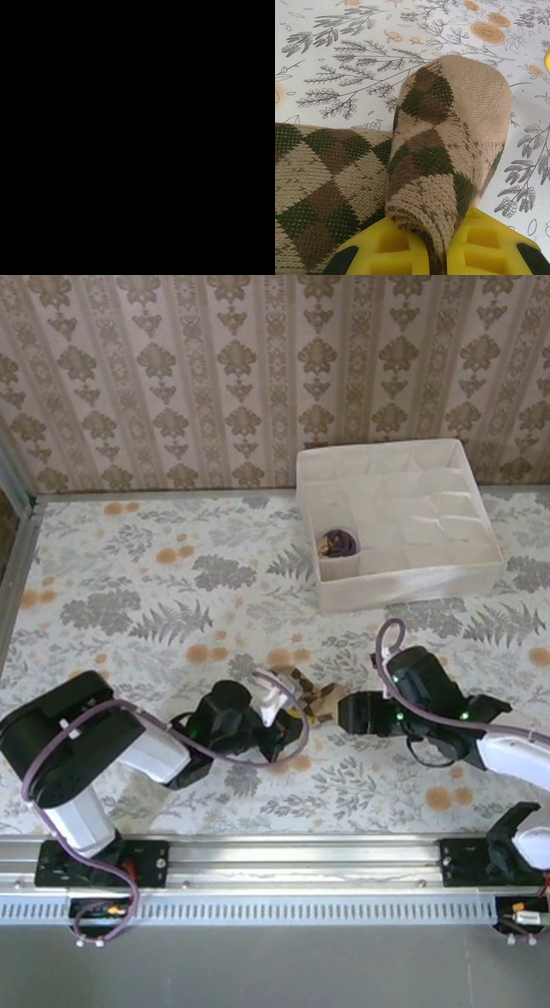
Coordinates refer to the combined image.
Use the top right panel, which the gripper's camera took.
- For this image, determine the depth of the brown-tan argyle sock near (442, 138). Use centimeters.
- Depth: 8.4 cm.
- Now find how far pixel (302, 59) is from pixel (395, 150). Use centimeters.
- I get 12.0 cm.
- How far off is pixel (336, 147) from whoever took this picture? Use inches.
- That's 4.4 in.
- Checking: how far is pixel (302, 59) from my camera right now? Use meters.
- Pixel (302, 59) sits about 0.166 m away.
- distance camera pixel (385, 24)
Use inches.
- 8.3 in or so.
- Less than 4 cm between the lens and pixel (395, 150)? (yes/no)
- No
